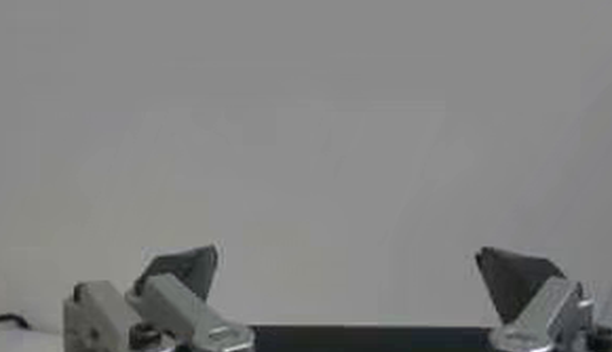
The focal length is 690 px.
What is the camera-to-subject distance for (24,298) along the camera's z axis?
0.676 metres

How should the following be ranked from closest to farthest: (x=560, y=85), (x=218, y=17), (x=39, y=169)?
(x=560, y=85) < (x=218, y=17) < (x=39, y=169)

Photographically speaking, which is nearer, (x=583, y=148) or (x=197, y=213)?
(x=583, y=148)

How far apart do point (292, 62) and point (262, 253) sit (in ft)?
0.554

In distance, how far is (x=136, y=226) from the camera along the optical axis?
63.5cm

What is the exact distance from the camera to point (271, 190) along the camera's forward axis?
0.599 metres

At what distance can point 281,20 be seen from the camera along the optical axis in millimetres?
566

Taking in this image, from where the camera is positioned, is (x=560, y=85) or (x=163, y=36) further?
(x=163, y=36)

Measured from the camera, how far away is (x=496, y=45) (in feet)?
1.733

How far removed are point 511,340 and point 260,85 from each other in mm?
448

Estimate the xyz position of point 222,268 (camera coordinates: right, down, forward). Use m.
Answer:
(-0.073, 0.080, 0.624)

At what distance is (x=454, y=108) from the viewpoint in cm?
54.7

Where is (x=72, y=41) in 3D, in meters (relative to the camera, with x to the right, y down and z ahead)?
(-0.210, -0.122, 0.616)

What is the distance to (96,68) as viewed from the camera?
616 millimetres

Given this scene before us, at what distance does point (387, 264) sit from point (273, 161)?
0.129 metres

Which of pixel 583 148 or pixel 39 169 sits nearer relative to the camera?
pixel 583 148

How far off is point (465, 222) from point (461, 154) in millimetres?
56

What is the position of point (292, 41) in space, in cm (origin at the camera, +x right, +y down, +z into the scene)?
(-1.1, -11.3, 56.7)

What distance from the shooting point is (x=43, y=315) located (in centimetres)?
67.4

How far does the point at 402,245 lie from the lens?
58.3 centimetres

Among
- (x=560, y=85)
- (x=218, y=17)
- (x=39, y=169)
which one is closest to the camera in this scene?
(x=560, y=85)

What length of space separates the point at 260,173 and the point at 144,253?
13.5 cm

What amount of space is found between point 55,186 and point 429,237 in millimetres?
342
